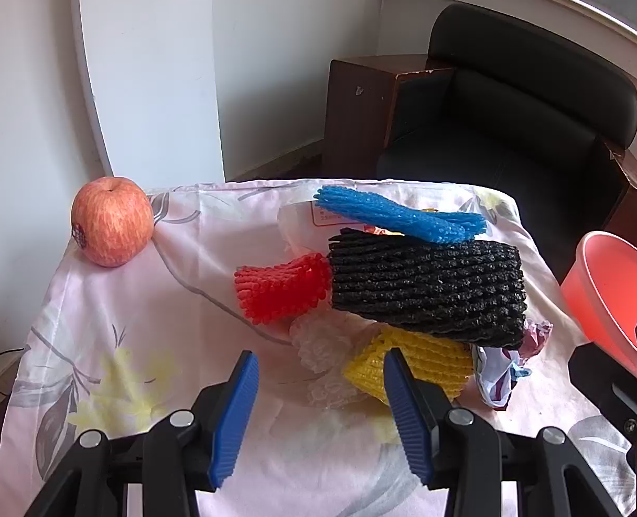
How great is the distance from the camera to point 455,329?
0.415 feet

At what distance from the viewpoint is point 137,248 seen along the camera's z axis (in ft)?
0.850

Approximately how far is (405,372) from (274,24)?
112.4 centimetres

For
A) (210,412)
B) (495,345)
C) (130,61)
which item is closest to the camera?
(210,412)

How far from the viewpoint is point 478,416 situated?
0.231ft

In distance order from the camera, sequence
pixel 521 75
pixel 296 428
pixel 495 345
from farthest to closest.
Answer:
pixel 521 75 → pixel 296 428 → pixel 495 345

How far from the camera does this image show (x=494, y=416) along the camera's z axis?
182mm

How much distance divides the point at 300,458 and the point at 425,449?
12.6cm

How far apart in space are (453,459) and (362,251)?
0.341 ft

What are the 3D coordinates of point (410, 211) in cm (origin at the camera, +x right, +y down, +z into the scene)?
(4.6, -2.4, 15.6)

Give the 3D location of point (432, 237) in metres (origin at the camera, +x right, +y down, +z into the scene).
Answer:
(0.054, -0.010, 0.146)

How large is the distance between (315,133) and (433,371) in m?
1.332

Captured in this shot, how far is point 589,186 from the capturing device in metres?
0.652

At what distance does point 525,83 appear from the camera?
0.789 metres

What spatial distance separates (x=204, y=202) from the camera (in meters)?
0.311

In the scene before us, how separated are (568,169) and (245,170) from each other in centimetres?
112.9

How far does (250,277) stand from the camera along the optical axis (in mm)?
198

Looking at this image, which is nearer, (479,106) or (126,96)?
(126,96)

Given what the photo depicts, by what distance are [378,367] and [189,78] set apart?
655mm

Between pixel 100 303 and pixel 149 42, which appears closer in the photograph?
pixel 100 303

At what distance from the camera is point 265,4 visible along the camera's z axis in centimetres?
77.4

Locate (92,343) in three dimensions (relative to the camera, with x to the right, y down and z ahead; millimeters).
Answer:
(-177, 63, 200)

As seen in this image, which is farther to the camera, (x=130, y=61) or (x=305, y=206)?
(x=130, y=61)
